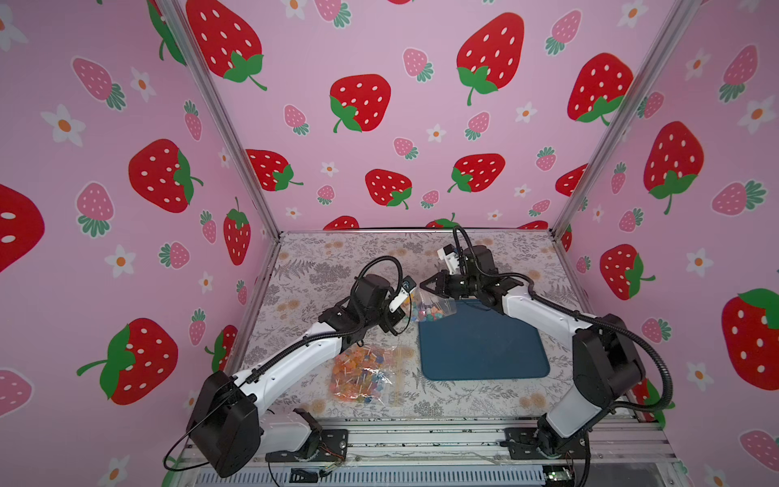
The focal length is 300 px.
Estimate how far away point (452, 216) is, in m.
1.248
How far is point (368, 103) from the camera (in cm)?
89.0
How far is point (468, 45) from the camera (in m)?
0.770
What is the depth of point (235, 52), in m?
0.776
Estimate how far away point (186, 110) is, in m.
0.764
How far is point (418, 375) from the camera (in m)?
0.874
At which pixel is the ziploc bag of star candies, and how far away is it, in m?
(420, 307), 0.934 m
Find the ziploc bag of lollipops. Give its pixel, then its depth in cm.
(363, 373), 86.0 cm
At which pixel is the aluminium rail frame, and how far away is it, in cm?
(429, 453), 74.5 cm
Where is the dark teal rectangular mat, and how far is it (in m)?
(478, 341), 0.937 m
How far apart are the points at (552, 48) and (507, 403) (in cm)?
95.9
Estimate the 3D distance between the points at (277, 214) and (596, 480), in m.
1.295
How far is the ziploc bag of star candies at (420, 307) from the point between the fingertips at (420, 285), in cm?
11.0
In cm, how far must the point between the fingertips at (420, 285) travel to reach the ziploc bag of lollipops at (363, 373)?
30.5
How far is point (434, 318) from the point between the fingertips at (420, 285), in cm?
12.5
